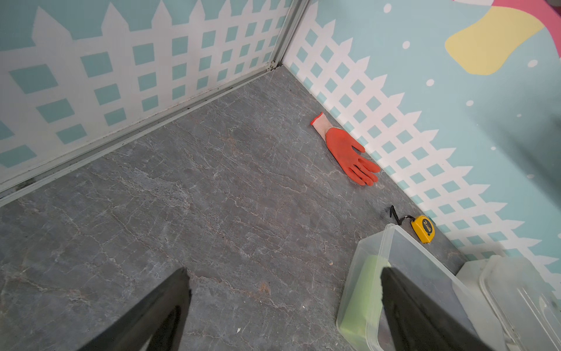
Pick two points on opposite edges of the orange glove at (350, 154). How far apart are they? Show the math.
True size: about 22.0 cm
Edge pixels: (319, 115), (373, 183)
Apparent size = sqrt((373 - 319)^2 + (183 - 115)^2) = 87 px
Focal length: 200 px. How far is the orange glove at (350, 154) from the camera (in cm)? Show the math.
Depth = focal length * true size / apparent size = 200 * 22.0 / 87 = 50.6 cm
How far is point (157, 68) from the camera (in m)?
0.326
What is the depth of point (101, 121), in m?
0.312
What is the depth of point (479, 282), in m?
0.452
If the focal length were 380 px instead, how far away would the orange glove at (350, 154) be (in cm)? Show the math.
Depth = focal length * true size / apparent size = 380 * 22.0 / 87 = 96.1 cm
